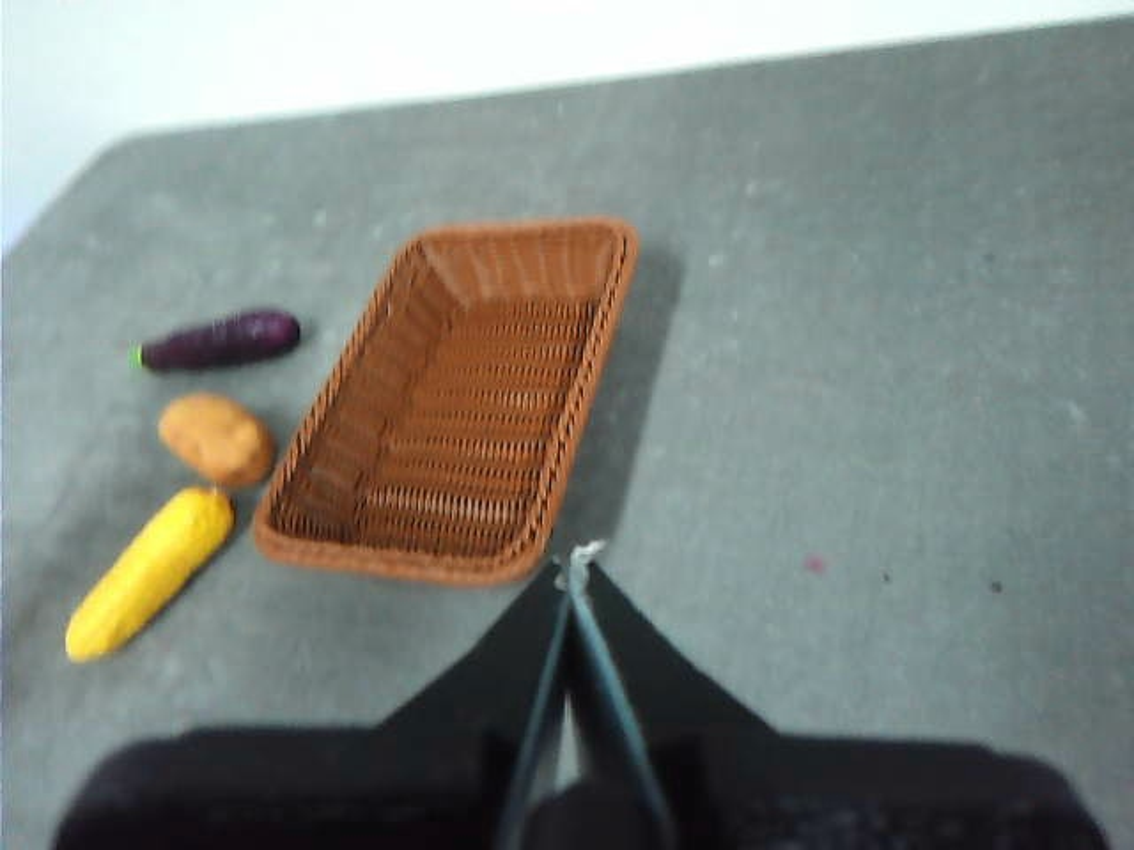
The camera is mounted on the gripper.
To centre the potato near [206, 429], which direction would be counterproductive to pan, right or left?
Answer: right
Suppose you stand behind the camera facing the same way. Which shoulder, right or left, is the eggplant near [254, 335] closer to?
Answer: left
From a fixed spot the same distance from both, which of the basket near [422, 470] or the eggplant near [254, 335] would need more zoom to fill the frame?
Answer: the eggplant
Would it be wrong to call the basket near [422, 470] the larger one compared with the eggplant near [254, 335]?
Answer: no
